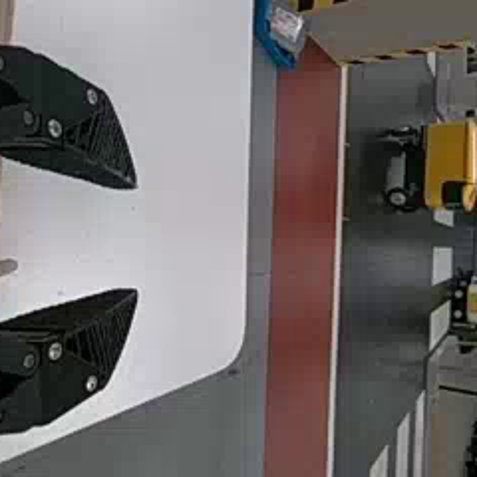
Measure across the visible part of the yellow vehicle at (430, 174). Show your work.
True size ≈ 71.7 cm
Endpoints: (430, 126), (430, 207)
Apparent size = 207 − 126 = 81 px
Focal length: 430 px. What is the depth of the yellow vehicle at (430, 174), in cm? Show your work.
Distance from the camera = focal length × true size / apparent size = 430 × 71.7 / 81 = 380.6 cm
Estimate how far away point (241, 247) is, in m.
0.462
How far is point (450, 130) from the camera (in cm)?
369.6
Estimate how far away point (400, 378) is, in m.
4.722
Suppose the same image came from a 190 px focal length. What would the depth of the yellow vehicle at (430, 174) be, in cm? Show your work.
Distance from the camera = focal length × true size / apparent size = 190 × 71.7 / 81 = 168.2 cm
